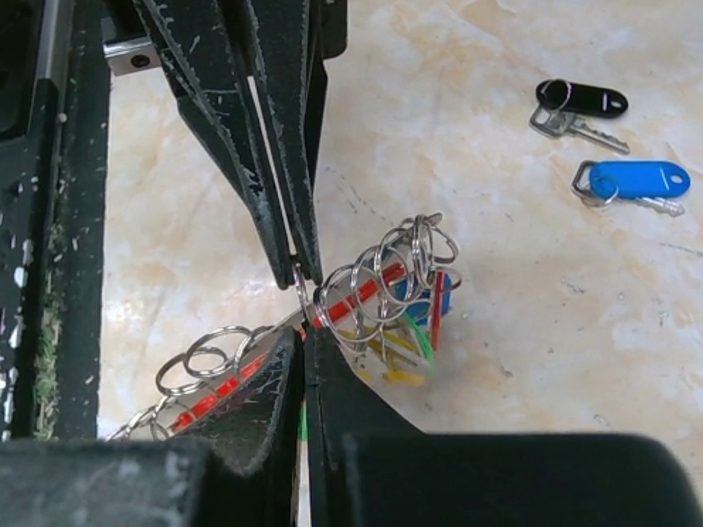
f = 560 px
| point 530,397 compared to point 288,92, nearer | point 288,92 |
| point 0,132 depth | 32.2 cm |
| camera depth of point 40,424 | 26.7 cm |
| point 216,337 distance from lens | 26.4 cm |
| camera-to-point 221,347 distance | 26.3 cm |
